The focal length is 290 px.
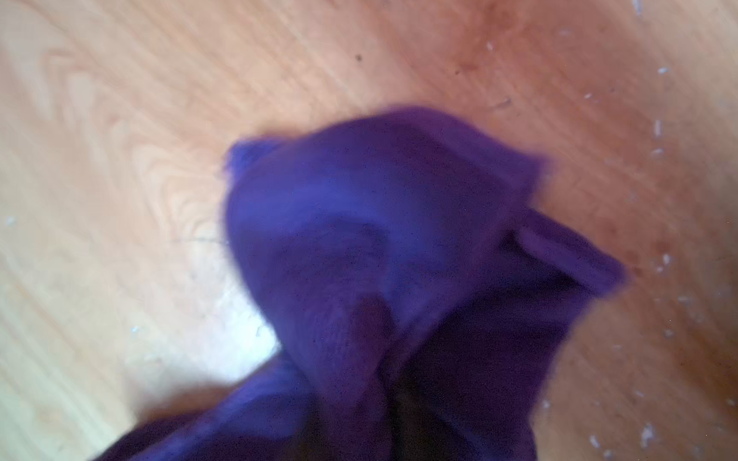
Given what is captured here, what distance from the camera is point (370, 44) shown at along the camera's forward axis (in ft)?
0.319

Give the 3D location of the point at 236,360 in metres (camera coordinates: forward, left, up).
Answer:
(0.102, 0.047, -0.043)

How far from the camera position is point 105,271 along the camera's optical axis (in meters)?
0.102

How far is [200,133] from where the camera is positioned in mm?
99

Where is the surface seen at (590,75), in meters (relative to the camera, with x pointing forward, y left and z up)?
(0.097, -0.076, 0.049)

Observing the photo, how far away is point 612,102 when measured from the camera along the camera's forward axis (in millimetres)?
97

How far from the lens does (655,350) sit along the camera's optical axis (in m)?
0.101

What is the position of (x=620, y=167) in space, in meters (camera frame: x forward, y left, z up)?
(0.098, -0.087, 0.020)

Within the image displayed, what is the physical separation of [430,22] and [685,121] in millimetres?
93

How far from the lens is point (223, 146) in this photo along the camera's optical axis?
0.099m

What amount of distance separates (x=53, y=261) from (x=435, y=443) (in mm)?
136

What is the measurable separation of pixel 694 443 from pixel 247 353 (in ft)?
0.524

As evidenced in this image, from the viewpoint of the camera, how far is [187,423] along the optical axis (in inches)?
3.99

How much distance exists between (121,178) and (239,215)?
0.155ft

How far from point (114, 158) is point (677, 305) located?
20.2cm

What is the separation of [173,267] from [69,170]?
0.159 feet

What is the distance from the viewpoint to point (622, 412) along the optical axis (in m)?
0.102

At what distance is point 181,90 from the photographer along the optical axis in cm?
9.9
